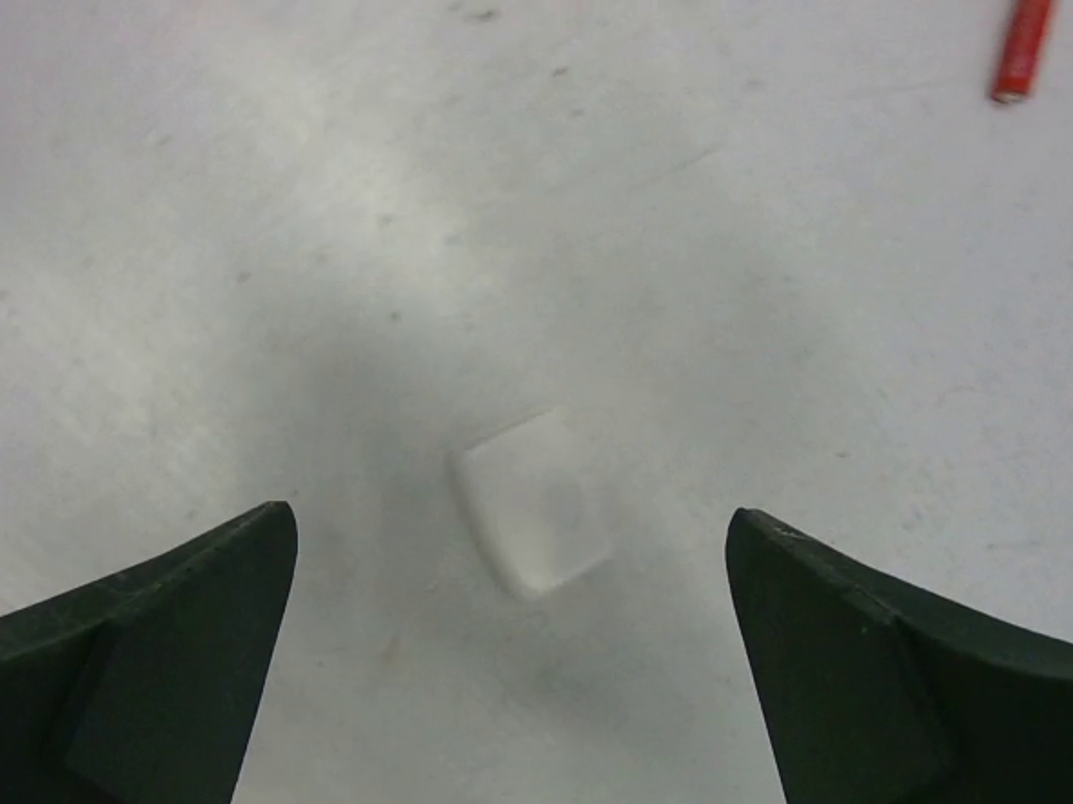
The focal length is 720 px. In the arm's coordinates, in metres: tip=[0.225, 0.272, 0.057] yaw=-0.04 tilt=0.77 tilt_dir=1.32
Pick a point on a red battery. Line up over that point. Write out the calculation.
Red battery: at (1021, 37)
Going straight down, the gripper lands at: (472, 475)
Error right in the picture ≈ 0.167 m
Error up in the picture ≈ 0.131 m
Picture right, in the arm's axes = (cos(yaw), sin(yaw)) = (cos(-0.04), sin(-0.04)) = (0.999, -0.040)
Picture up, in the arm's axes = (-sin(yaw), cos(yaw)) = (0.040, 0.999)
Move = error right × picture right + error up × picture up = 0.167 × (0.999, -0.040) + 0.131 × (0.040, 0.999) = (0.172, 0.124) m
Goal = tip + move = (0.225, 0.272) + (0.172, 0.124) = (0.397, 0.396) m
Distance to move = √(0.172² + 0.124²) = 0.212 m
Lined up to begin with (within 0.02 m)? 0.212 ≥ 0.02, so no
